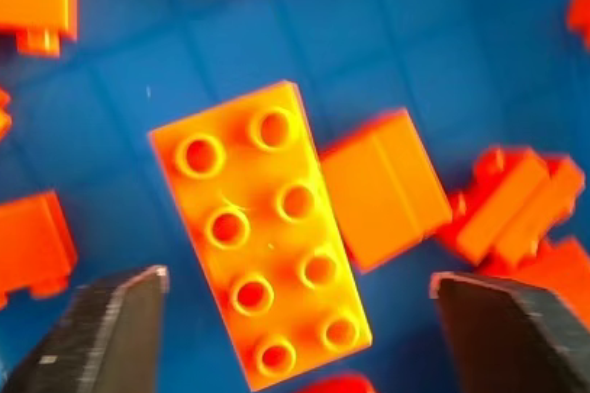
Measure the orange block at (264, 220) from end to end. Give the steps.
Physical size ≈ 5.6 cm
Edges: (220, 106), (321, 364)
Size in pixels = √((321 − 220)² + (364 − 106)²) = 277 px
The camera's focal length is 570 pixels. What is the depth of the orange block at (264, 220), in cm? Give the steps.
Depth = focal length × physical size / size in pixels = 570 × 5.6 / 277 = 11.5 cm
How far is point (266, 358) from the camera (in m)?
0.117
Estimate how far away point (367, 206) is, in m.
0.147
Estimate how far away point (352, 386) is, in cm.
16.2
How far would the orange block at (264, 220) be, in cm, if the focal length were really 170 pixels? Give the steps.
Depth = focal length × physical size / size in pixels = 170 × 5.6 / 277 = 3.4 cm
